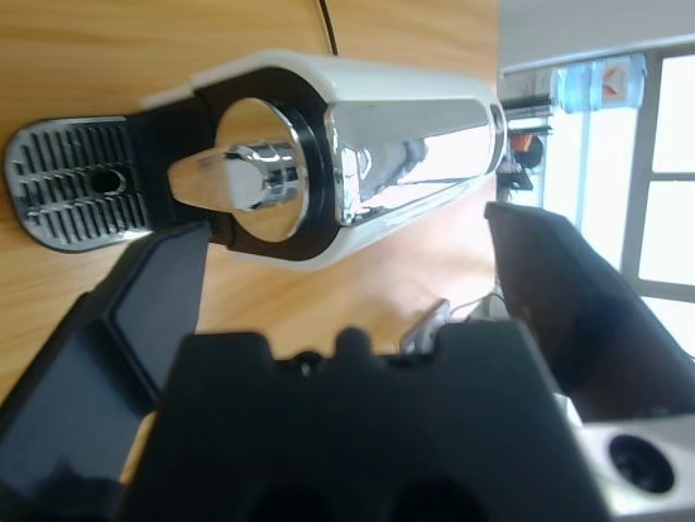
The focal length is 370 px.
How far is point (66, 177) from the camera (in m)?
0.234
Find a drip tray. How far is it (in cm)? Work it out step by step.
Pixel: (71, 171)
Edge pixels: (58, 119), (89, 249)
Apparent size = sqrt((89 - 58)^2 + (249 - 119)^2) = 134 px
Physical size: about 8.3 cm
Depth = focal length * physical size / apparent size = 370 * 8.3 / 134 = 22.9 cm
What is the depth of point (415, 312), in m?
0.714
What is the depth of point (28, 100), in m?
0.234
